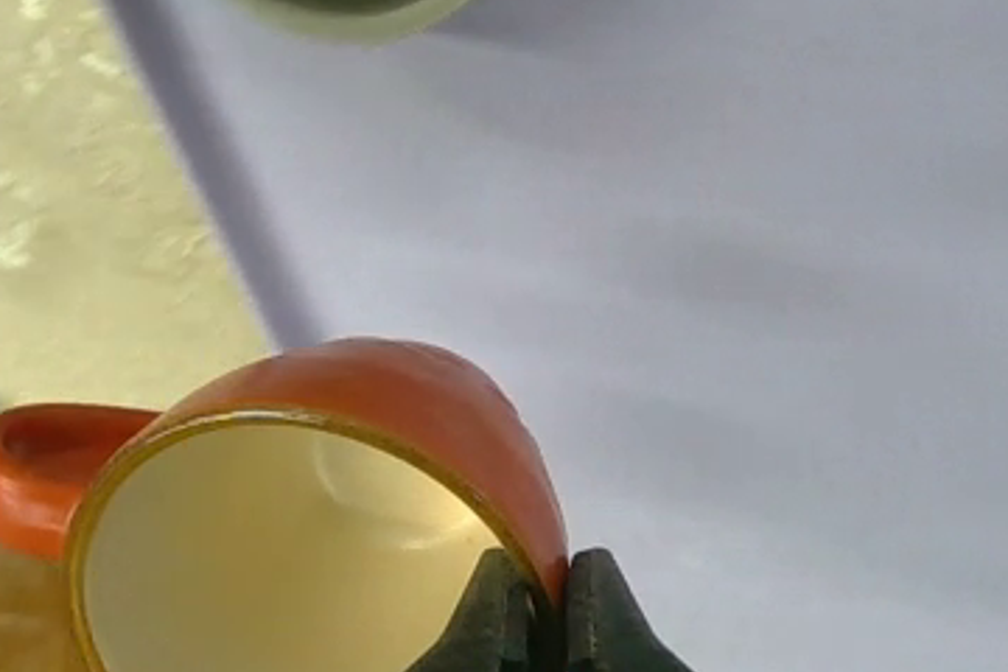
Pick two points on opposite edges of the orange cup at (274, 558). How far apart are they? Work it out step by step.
Physical size ≈ 6.3 cm
Opposite edges: (70, 601), (555, 500)
Size in the image = sqrt((555 - 70)^2 + (601 - 500)^2) = 495 px
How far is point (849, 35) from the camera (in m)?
0.230
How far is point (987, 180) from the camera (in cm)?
24.1
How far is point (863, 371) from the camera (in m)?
0.257
